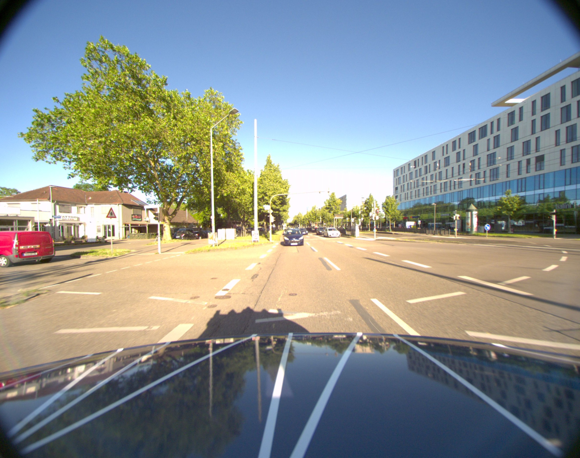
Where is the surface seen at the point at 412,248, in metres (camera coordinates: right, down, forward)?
(8.27, 1.16, 13.86)

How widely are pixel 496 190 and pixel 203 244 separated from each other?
59124 mm

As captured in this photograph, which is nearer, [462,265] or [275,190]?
[462,265]

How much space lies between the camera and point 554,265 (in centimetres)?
761

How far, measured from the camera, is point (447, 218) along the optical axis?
5300 centimetres

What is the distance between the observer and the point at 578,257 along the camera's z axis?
9.16 meters

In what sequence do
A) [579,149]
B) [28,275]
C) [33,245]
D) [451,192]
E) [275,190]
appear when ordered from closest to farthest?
[28,275]
[33,245]
[275,190]
[579,149]
[451,192]

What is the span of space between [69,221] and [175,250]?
34214 millimetres

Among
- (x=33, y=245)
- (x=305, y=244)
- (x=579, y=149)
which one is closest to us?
(x=33, y=245)

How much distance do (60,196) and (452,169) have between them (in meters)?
86.7

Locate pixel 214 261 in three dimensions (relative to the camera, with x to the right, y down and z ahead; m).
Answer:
(-4.07, 1.60, 10.83)

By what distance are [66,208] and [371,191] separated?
6062cm

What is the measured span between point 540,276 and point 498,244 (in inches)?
439

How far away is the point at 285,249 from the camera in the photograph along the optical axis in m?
16.2

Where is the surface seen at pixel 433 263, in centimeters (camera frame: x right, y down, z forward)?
(594, 135, 848)

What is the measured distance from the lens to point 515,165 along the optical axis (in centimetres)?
4057

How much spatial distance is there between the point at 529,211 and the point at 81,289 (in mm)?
60639

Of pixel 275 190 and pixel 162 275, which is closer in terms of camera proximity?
pixel 162 275

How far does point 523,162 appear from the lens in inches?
1542

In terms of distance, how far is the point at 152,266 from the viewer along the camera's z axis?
31.8ft

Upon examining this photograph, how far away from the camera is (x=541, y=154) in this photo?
119 feet

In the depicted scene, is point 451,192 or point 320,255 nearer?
point 320,255

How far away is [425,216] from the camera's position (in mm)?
66748
